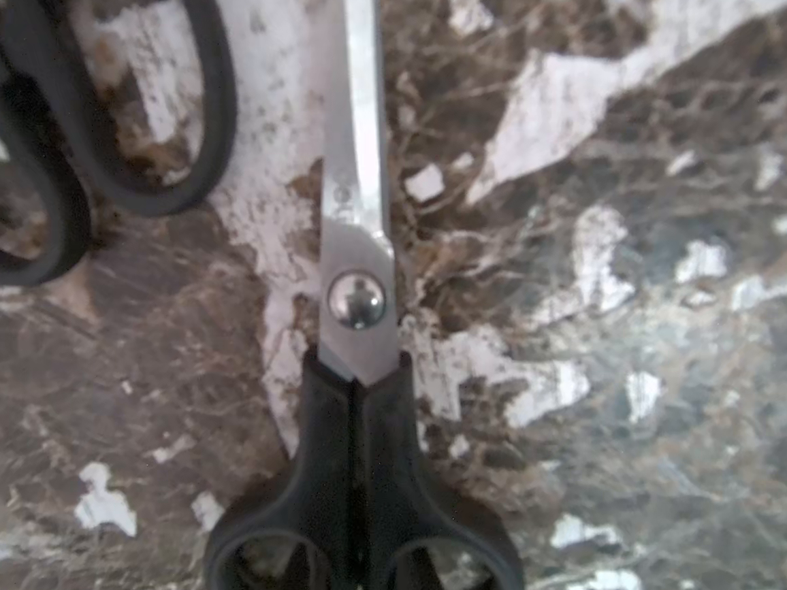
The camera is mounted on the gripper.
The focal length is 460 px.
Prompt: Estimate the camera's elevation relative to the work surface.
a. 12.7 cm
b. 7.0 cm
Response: b

